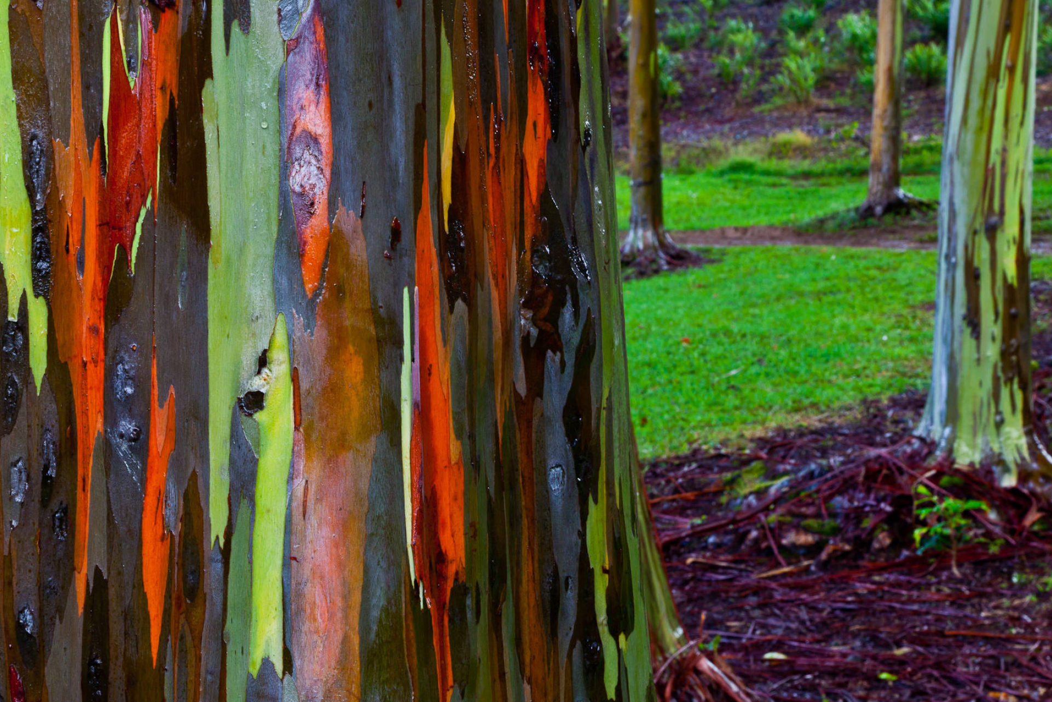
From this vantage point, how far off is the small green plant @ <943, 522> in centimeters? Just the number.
399
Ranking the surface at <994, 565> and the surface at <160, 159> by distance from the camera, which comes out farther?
surface at <994, 565>
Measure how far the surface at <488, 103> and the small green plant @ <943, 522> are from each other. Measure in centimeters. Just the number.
231
